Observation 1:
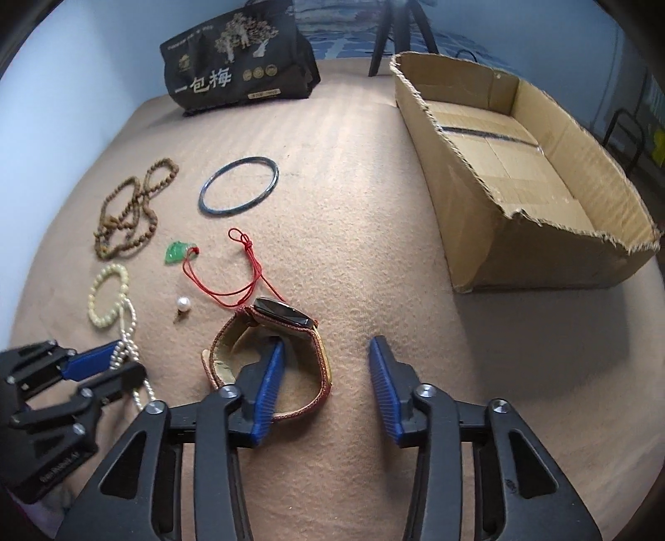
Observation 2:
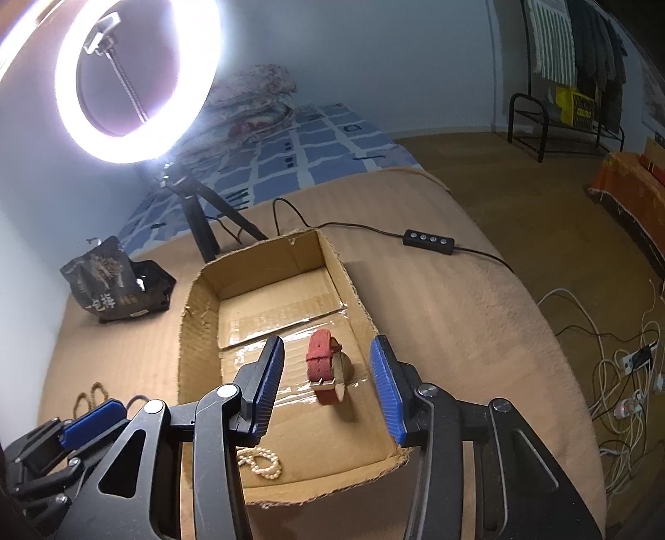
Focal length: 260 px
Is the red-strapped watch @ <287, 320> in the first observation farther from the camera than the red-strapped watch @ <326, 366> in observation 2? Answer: no
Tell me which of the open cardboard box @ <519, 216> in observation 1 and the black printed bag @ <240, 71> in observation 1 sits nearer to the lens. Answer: open cardboard box
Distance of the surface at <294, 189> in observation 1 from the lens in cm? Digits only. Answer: 17.8
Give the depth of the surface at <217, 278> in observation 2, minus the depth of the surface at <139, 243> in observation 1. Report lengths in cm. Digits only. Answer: 13.3
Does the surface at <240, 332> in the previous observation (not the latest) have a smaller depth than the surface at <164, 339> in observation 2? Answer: yes
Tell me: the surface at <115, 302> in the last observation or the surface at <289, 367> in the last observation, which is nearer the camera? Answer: surface at <289, 367> in the last observation
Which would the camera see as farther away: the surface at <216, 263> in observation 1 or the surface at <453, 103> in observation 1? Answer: surface at <453, 103> in observation 1
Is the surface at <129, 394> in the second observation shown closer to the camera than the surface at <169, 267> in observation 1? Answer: no
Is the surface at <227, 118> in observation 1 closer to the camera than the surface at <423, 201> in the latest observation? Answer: yes
